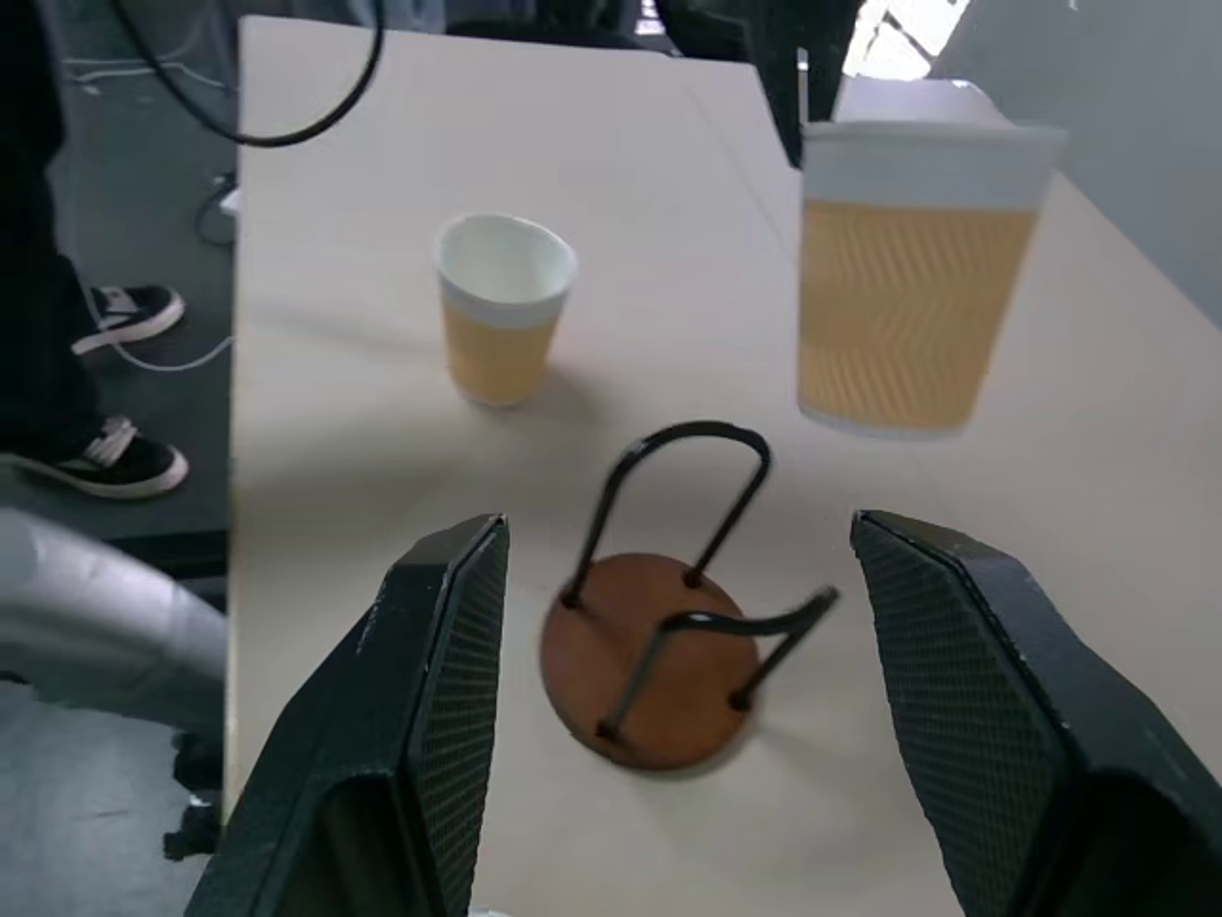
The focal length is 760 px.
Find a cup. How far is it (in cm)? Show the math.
Position in the image: (506, 272)
Endpoints: (464, 394), (518, 219)
Apparent size = sqrt((518 - 464)**2 + (394 - 219)**2) = 183 px
Real size ~ 10.1 cm
Depth = focal length * real size / apparent size = 760 * 10.1 / 183 = 41.9 cm
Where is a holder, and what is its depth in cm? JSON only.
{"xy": [701, 688], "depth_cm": 35.1}
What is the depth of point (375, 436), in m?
0.41
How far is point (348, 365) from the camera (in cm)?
43.8
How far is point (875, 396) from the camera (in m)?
0.24
